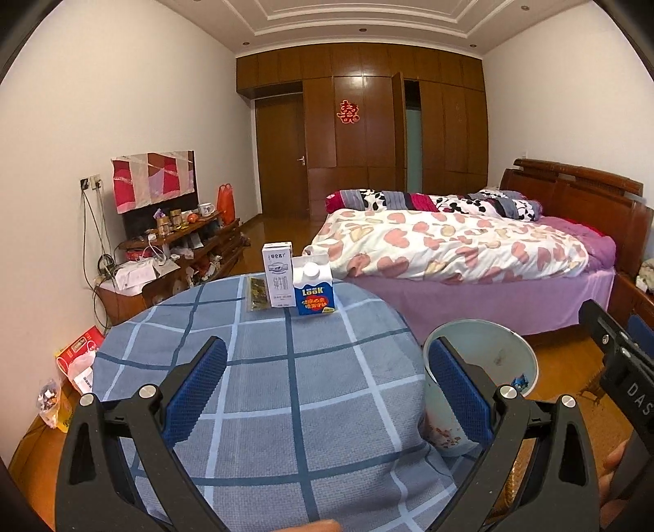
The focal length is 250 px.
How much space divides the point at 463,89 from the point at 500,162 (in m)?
1.21

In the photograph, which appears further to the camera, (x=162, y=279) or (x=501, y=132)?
(x=501, y=132)

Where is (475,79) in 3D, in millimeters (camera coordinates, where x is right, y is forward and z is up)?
(2196, 2441, 2807)

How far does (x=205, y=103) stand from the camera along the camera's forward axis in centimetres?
214.7

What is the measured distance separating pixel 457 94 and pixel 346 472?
13.380 ft

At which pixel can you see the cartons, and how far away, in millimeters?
(314, 291), 468 millimeters

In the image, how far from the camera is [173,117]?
1.66 meters

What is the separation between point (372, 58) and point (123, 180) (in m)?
3.33

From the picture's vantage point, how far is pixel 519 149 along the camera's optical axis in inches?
84.17

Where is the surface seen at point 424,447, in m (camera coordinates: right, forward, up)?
(0.125, 0.249, -0.231)

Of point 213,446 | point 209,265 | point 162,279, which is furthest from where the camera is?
point 209,265

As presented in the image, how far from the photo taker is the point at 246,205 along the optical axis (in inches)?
144.08

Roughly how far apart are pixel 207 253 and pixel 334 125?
93.17 inches

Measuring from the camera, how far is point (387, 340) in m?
0.39

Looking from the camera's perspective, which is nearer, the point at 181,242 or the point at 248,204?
the point at 181,242

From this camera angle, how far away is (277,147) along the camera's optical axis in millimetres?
3660

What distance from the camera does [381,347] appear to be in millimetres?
378

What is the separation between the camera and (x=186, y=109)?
5.986ft
